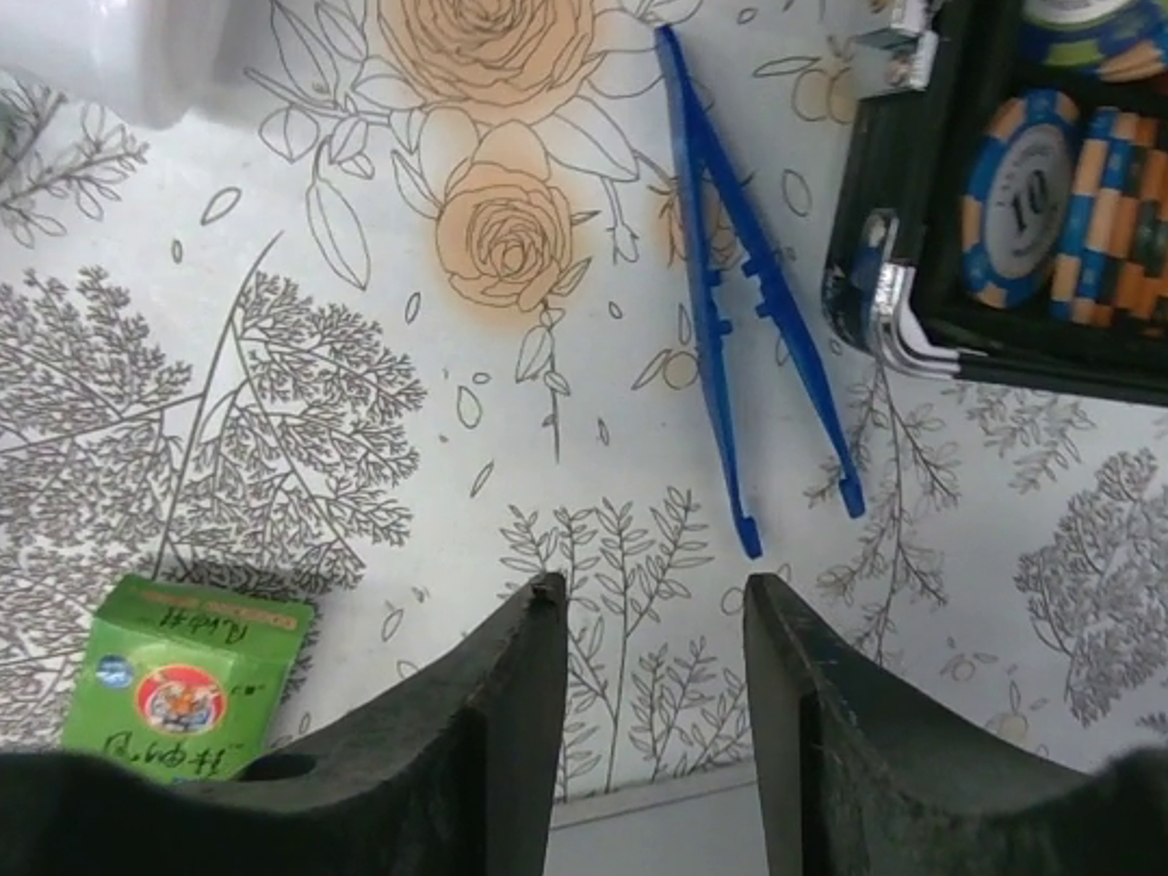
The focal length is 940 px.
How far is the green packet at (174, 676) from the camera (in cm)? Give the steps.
True span ≈ 3.3 cm
Endpoints: (87, 653), (275, 704)
Apparent span = √((275 - 87)² + (704 - 653)²) = 195 px
Distance from the camera = focal length · true span / apparent span = 940 · 3.3 / 195 = 15.9 cm
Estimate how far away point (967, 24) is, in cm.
14.9
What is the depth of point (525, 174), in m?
0.18
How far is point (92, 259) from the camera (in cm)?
16.4
